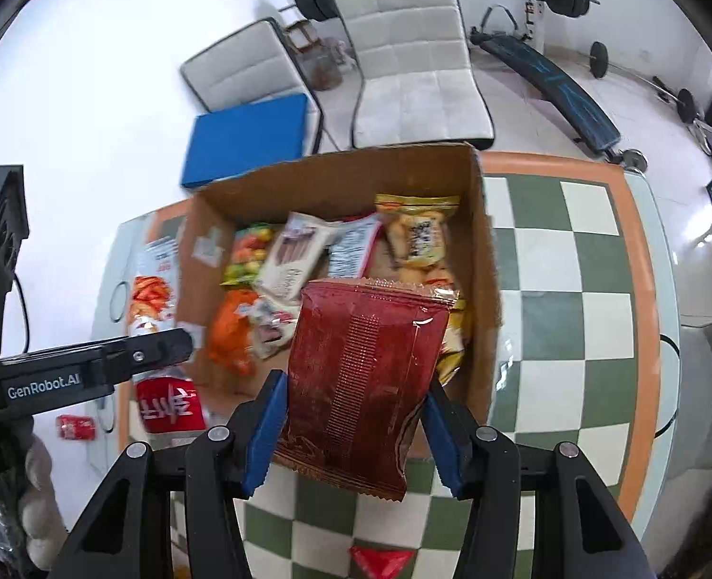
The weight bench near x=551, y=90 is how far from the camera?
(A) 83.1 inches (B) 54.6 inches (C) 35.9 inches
C
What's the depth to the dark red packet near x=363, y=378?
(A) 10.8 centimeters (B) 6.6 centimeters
A
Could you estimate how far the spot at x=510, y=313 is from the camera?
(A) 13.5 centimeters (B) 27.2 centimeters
B
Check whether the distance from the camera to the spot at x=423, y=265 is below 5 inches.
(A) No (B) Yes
A
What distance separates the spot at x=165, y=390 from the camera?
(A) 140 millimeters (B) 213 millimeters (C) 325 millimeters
A
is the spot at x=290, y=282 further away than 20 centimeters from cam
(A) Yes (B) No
A
